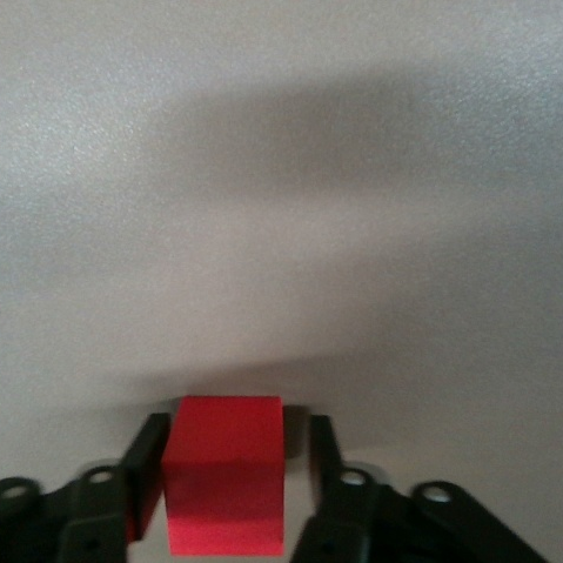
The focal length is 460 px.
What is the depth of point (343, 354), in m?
0.15
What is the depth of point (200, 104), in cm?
12.6
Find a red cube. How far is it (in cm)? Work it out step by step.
Location: (223, 457)
Edge pixels: (163, 476), (283, 476)
Span in pixels = 283 - 163 = 120 px
True span ~ 3.5 cm
Depth = focal length * true span / span in pixels = 460 * 3.5 / 120 = 13.4 cm
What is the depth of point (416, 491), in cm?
11.0
